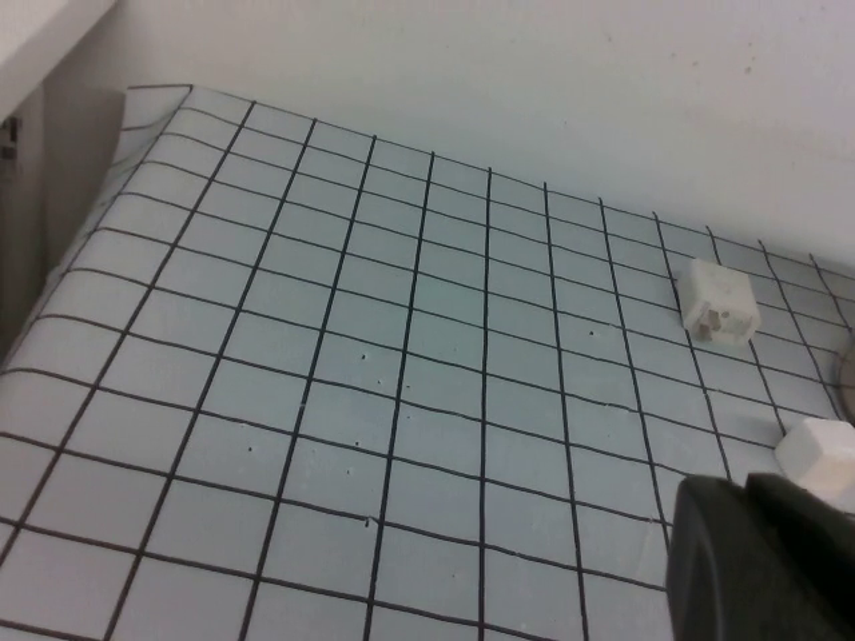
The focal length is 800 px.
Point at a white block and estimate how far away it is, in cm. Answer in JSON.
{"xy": [716, 297], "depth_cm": 58.0}
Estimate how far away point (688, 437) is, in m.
0.488
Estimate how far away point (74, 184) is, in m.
0.732
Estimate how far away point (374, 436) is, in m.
0.420
